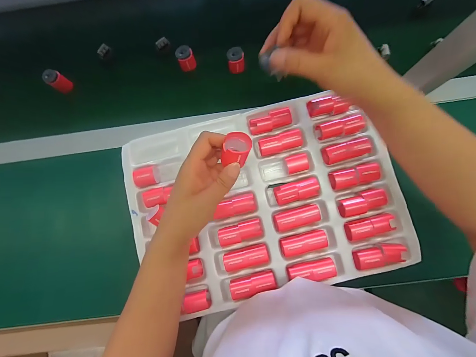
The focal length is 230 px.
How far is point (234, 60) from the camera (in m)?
0.428
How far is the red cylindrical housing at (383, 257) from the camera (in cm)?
36.9
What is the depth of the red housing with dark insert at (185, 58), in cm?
44.8
